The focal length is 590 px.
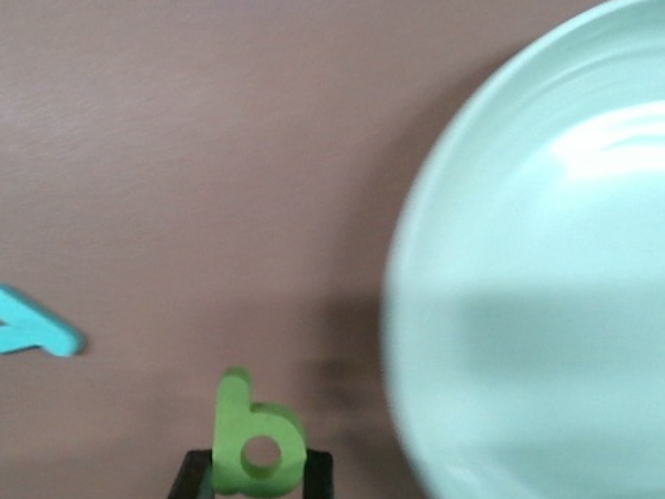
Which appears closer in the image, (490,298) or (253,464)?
(253,464)

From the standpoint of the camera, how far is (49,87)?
0.19 meters

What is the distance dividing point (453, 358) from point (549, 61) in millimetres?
95

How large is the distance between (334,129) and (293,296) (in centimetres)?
5.7

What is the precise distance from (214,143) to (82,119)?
0.04 m

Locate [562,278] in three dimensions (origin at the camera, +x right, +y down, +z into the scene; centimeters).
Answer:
(7.7, 1.0, 19.9)

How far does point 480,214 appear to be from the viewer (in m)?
0.19

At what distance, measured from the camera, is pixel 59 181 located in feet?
0.62

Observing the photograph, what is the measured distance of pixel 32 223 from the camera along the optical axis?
7.45 inches

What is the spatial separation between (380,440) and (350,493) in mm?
22

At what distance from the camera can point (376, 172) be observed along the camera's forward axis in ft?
0.65

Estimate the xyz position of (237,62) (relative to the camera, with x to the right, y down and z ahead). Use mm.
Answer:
(-31, -61, 192)

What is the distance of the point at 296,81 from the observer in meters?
0.19

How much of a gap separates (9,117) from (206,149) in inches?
2.56

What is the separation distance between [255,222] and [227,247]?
13 millimetres

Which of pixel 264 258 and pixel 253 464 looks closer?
pixel 253 464

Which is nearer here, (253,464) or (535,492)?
(253,464)

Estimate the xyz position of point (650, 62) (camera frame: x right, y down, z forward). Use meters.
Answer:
(0.100, -0.059, 0.192)

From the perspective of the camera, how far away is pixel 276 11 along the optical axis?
0.631 ft

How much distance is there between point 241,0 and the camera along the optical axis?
191 millimetres

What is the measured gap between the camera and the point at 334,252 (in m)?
0.20
